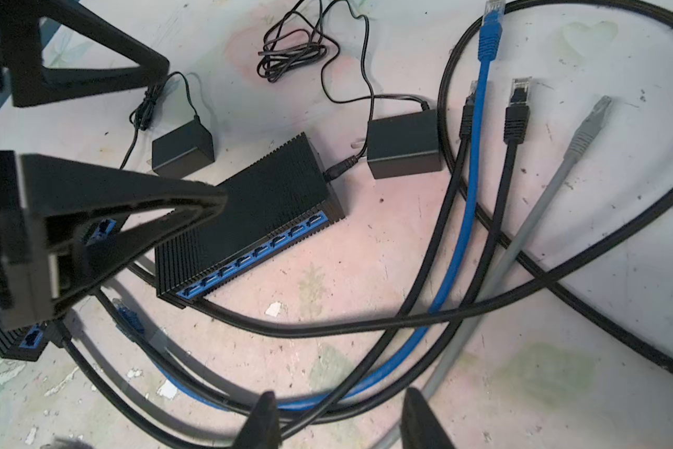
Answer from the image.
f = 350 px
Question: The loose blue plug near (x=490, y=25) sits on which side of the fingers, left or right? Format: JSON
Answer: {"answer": "right"}

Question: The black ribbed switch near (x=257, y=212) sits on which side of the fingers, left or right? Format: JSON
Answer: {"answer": "left"}

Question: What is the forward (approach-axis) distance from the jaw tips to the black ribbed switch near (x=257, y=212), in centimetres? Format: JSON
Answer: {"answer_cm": 16.2}

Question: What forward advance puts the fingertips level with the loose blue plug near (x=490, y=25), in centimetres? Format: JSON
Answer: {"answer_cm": 21.0}

